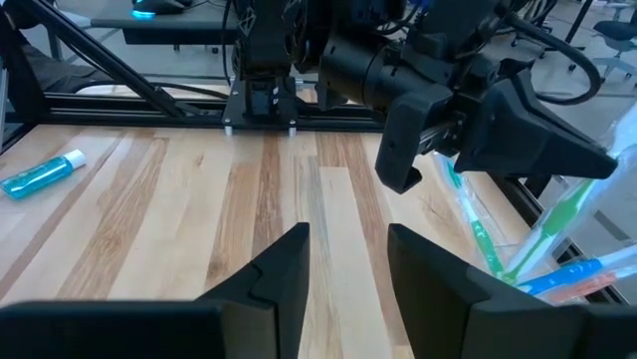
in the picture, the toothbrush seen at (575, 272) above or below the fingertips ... Below.
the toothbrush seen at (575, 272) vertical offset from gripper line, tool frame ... Down 91 millimeters.
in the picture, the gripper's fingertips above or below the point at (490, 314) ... Above.
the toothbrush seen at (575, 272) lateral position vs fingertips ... Right 179 millimeters.
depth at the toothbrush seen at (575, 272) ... 236 millimeters.
